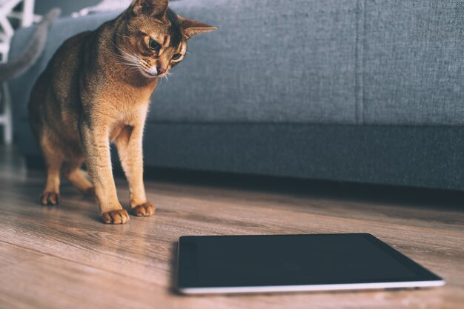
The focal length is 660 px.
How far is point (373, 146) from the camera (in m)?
0.83
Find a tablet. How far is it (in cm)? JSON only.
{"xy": [295, 264], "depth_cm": 58.2}
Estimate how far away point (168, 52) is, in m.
0.73
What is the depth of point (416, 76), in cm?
79.3
